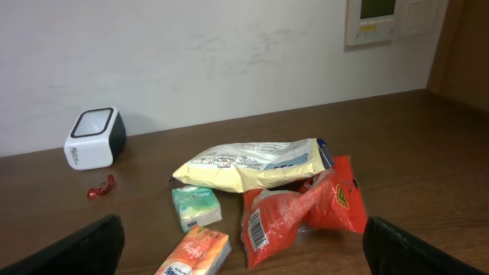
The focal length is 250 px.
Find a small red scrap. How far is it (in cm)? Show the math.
Position in the image: (95, 192)
Opposite edges: (88, 198), (114, 180)
Apparent size = sqrt((114 - 88)**2 + (198 - 180)**2) = 32 px
True size ~ 5.2 cm
Distance from the camera = focal length * true size / apparent size = 250 * 5.2 / 32 = 40.6 cm
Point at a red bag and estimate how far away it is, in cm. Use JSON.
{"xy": [337, 213], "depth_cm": 25.3}
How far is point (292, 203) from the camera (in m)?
0.267
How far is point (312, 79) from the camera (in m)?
0.626
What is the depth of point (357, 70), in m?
0.635
